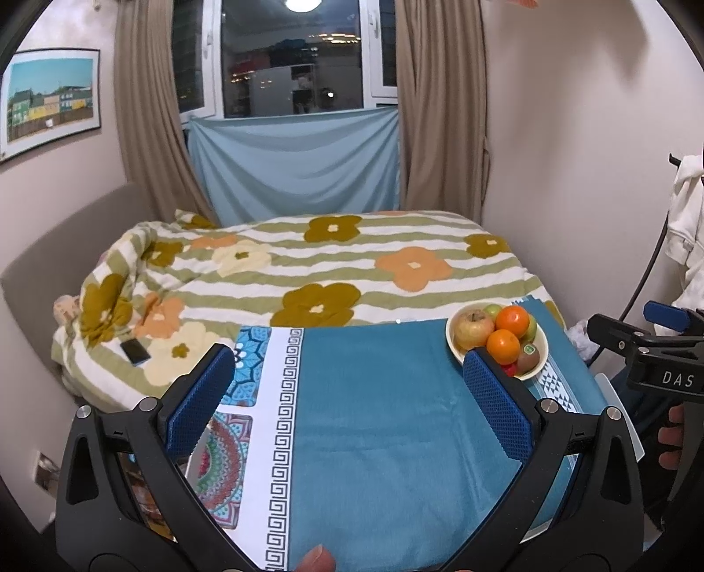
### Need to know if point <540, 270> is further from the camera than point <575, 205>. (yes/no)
yes

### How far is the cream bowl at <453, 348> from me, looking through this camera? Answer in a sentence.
It's 40.3 cm away.

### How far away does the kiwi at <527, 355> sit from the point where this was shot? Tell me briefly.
35.8 cm or so.

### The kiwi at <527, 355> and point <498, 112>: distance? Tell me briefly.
Around 138.6 cm.

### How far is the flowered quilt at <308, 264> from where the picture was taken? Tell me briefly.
Somewhere near 106.5 cm.

